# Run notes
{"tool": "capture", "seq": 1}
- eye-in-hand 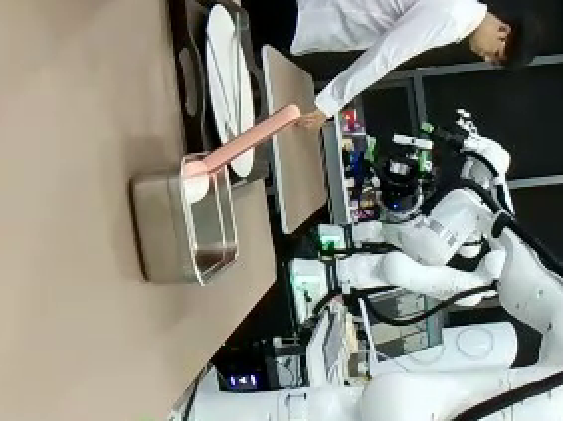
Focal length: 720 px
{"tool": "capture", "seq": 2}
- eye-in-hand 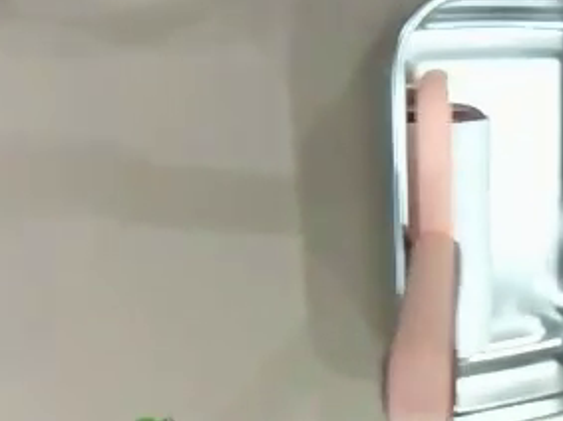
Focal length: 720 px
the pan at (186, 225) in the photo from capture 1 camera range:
0.657m.
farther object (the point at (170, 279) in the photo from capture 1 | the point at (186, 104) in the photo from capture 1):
The point at (186, 104) in the photo from capture 1.
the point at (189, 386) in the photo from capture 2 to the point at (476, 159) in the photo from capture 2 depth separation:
0.050m.
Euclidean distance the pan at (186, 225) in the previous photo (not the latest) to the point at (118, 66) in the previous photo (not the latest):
0.169m.
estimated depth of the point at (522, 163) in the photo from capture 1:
4.851m.
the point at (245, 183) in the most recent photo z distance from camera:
0.308m.
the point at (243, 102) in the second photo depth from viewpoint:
0.300m.
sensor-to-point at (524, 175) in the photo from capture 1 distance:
4.867m.
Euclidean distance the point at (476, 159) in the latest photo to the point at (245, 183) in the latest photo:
0.097m.
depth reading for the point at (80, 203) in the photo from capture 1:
0.570m.
